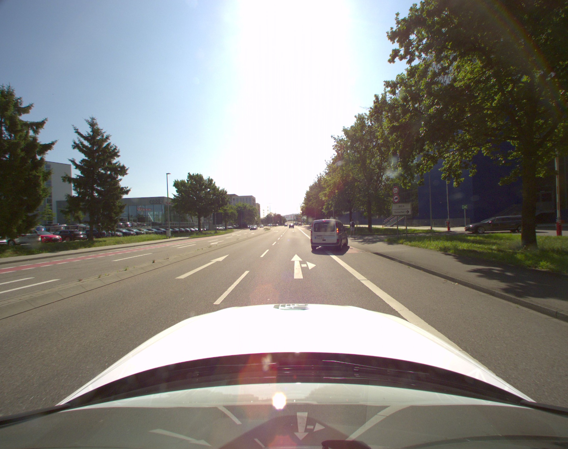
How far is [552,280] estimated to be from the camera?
4.65 m

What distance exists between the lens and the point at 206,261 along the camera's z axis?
901 centimetres

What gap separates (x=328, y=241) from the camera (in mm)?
11775

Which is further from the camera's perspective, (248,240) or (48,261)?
(248,240)

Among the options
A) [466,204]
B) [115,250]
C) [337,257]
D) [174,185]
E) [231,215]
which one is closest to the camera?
[337,257]

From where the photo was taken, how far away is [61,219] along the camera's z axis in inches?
2688

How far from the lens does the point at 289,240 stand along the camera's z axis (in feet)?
65.0

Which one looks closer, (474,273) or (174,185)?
(474,273)

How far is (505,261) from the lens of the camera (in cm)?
672

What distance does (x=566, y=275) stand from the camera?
4.94 metres

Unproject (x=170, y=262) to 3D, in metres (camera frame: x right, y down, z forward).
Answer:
(-4.71, 1.57, 8.52)

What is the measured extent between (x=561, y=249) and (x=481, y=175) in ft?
83.9

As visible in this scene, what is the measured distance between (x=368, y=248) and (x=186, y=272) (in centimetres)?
985

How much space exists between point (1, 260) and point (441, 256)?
24.0 meters

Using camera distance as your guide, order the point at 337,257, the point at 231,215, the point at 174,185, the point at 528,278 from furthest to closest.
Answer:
the point at 231,215, the point at 174,185, the point at 337,257, the point at 528,278

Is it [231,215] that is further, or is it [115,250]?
[231,215]

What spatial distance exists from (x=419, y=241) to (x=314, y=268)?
8657 millimetres

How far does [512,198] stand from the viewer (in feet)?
93.0

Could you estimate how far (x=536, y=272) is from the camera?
542cm

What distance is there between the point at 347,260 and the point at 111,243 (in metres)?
25.8

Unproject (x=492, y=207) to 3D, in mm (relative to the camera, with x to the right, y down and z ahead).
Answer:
(27274, -2058, 28380)

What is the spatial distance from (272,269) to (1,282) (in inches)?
330

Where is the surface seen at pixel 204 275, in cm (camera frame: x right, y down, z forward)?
(-254, 158, 647)
